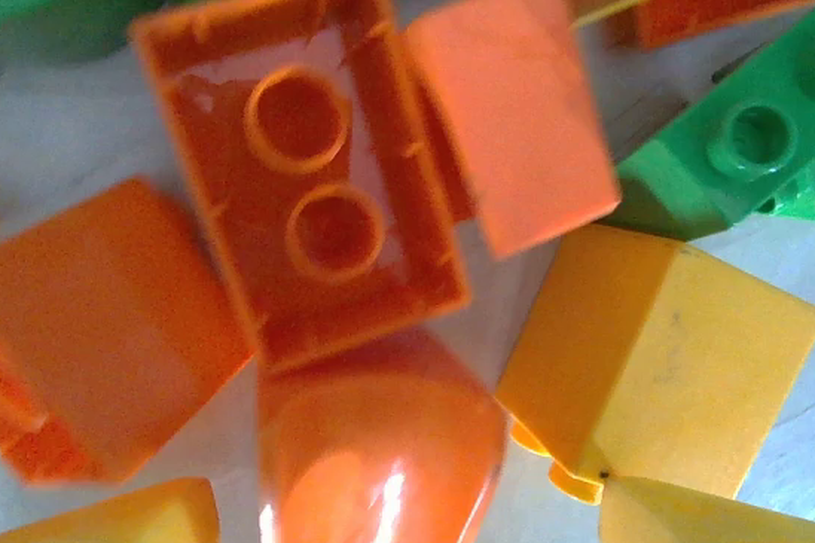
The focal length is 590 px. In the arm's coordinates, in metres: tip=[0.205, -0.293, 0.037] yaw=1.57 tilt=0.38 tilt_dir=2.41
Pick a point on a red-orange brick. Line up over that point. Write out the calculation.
Red-orange brick: pixel (375, 502)
Going straight down, the gripper lands at: (408, 508)
Gap right in the picture: about -0.008 m
Gap up in the picture: about 0.010 m
Picture right, in the arm's axes = (cos(yaw), sin(yaw)) = (cos(1.57), sin(1.57)) = (0.001, 1.000)
Picture up, in the arm's axes = (-sin(yaw), cos(yaw)) = (-1.000, 0.001)
Move = gap right * picture right + gap up * picture up = -0.008 * (0.001, 1.000) + 0.010 * (-1.000, 0.001) = (-0.010, -0.008) m
Goal = tip + move = (0.205, -0.293) + (-0.010, -0.008) = (0.195, -0.301) m
Distance to move = sqrt((-0.010)^2 + (-0.008)^2) = 0.013 m
Already lined up (within 0.02 m)? 0.013 < 0.02, so yes
